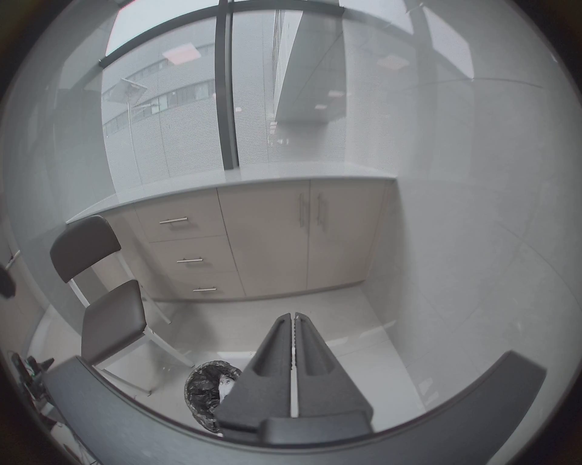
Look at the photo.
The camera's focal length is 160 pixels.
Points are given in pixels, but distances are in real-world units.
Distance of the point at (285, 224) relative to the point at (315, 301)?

0.636 m

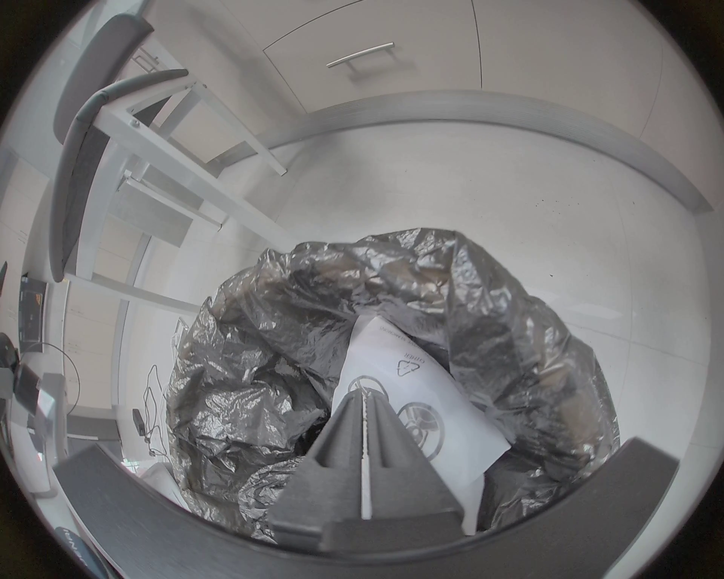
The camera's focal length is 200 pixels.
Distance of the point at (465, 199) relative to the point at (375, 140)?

0.306 m

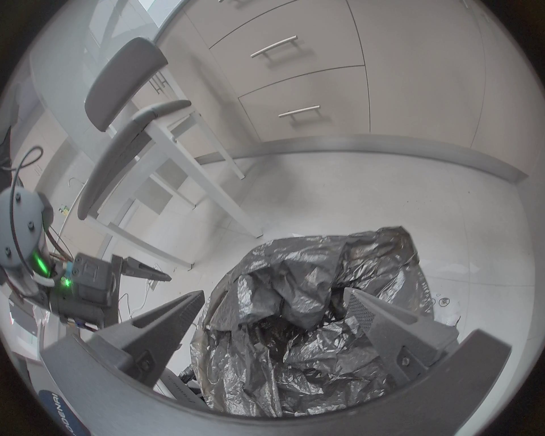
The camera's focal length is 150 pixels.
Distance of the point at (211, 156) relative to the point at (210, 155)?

0.010 m

